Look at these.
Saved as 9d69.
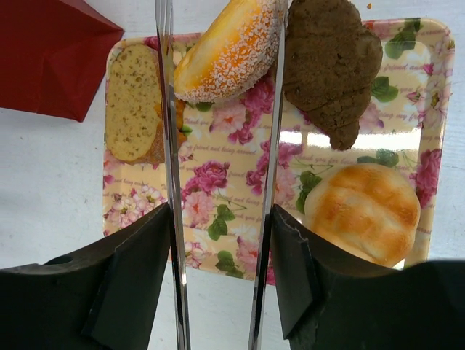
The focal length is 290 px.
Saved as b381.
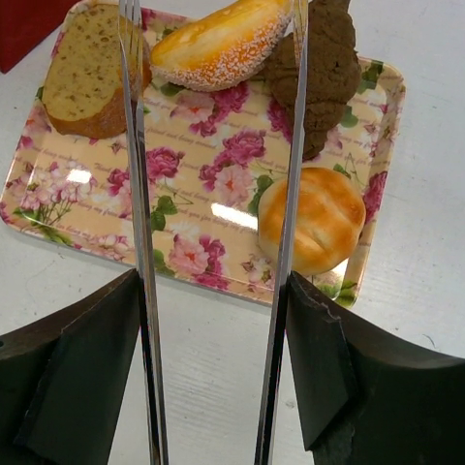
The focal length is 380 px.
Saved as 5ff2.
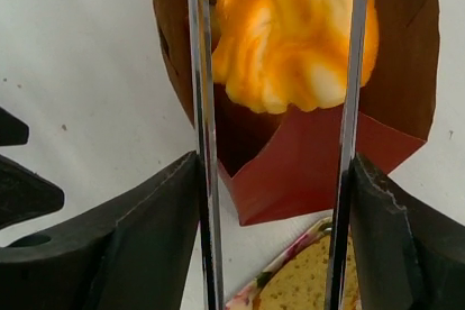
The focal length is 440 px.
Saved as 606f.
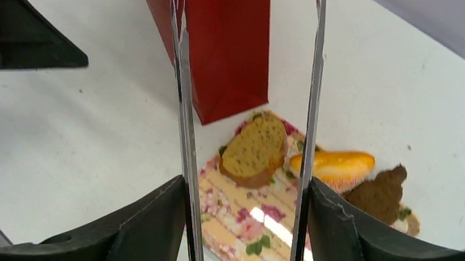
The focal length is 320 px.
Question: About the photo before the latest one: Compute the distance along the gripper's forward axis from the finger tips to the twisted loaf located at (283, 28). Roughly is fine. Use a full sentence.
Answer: The fingertips would draw even with the twisted loaf located at (283, 28) after a forward move of 44 mm.

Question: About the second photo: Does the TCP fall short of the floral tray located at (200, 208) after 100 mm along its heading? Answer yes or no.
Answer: Yes

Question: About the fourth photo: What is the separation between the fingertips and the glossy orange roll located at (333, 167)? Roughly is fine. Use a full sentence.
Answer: The straight-line distance between the gripper tips and the glossy orange roll located at (333, 167) is 284 mm.

